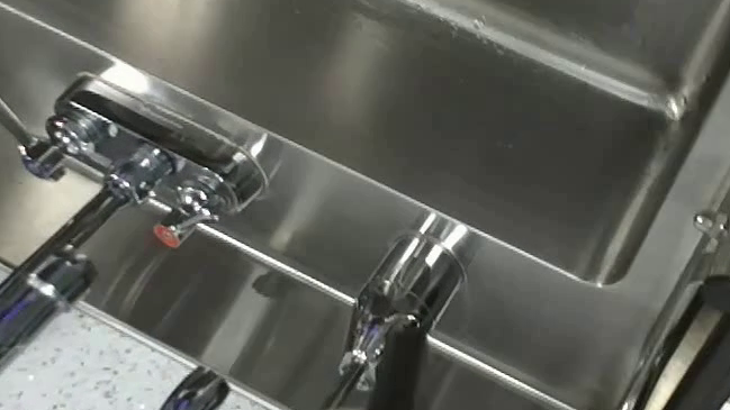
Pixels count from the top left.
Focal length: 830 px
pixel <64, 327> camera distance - 60.6 cm
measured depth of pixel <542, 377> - 55.4 cm
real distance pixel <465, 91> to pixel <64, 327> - 32.1 cm
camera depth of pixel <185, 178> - 56.4 cm
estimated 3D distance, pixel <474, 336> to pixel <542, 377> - 5.6 cm
